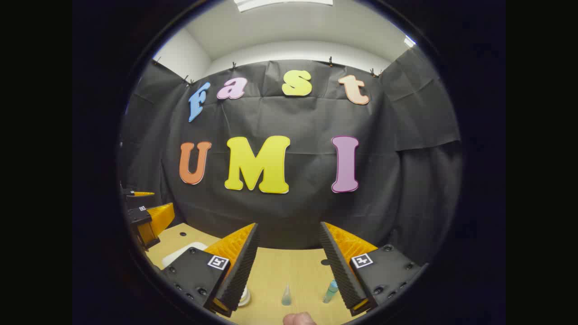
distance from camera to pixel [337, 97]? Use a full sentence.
Pixel [337, 97] has a depth from the camera of 756 mm.
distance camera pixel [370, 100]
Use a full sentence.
The estimated depth of pixel [370, 100] from the camera is 743 mm.
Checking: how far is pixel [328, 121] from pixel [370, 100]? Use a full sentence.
Pixel [328, 121] and pixel [370, 100] sit about 376 mm from each other.
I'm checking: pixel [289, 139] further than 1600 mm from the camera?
no
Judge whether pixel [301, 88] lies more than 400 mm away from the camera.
yes
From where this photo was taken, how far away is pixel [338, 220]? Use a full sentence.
Looking through the camera, pixel [338, 220] is about 761 mm away.
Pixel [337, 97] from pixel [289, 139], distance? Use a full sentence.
The direct distance between pixel [337, 97] and pixel [289, 139] works out to 446 mm.
